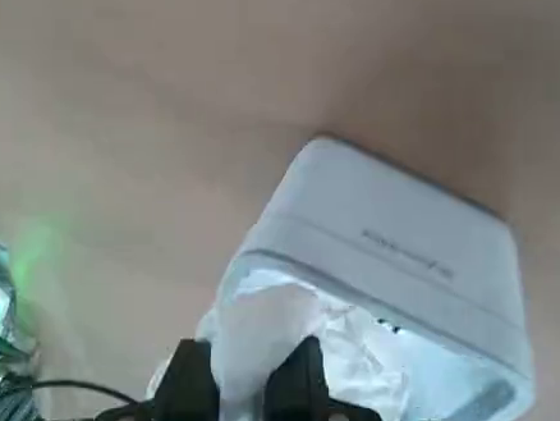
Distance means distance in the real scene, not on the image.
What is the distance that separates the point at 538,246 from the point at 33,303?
0.49 metres

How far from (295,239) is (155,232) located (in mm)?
214

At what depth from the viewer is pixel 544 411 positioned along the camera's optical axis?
0.40 m

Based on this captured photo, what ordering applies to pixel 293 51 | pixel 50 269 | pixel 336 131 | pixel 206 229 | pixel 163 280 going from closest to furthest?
pixel 293 51 < pixel 336 131 < pixel 206 229 < pixel 163 280 < pixel 50 269

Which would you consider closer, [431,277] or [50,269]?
[431,277]

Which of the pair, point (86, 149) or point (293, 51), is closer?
point (293, 51)

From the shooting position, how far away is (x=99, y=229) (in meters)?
0.43

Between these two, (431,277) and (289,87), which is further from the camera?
(289,87)

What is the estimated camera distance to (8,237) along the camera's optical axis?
18.73 inches

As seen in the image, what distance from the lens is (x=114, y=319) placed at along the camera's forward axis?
1.660 ft

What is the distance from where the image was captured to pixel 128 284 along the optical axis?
18.20 inches

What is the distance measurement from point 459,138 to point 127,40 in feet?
0.69

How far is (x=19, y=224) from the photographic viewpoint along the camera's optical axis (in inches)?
17.98

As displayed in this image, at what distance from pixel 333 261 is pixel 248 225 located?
0.16 m

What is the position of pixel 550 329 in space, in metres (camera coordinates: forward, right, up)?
(0.342, 0.189, -0.083)

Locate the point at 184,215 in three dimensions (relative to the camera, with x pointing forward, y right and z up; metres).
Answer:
(0.384, -0.074, -0.004)

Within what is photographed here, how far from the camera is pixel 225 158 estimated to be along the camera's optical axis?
0.34 meters

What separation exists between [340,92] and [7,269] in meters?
0.41

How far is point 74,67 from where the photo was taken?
1.086 feet

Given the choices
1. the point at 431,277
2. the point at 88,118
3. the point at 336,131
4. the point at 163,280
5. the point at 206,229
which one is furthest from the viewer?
the point at 163,280

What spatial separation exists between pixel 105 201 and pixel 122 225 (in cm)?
2.5

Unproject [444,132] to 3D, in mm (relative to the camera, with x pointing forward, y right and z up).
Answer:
(281, 94, 44)

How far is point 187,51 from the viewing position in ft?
0.98
